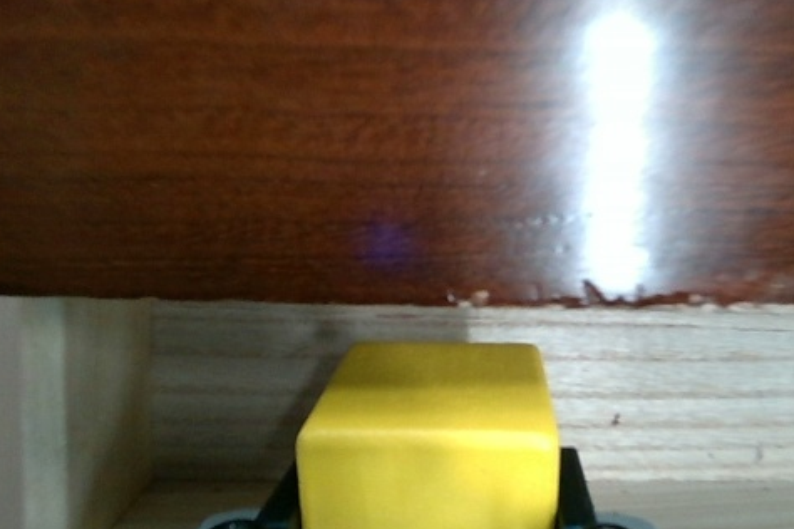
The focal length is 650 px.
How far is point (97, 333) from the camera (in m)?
0.19
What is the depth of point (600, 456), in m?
0.23
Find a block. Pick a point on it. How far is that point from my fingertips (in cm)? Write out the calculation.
Where the fingertips would meet: at (443, 483), depth ≈ 16.4 cm
Block: at (427, 449), depth ≈ 12.1 cm
Forward = object depth - fingertip depth = 12.1 - 16.4 = -4.3 cm
Right of the fingertips ≈ 0.0 cm
Down from the fingertips ≈ -2.2 cm
Total distance = √(forward² + right² + down²) = √((-4.3)² + 0.0² + (-2.2)²) = 4.8 cm
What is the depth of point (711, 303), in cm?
13.2
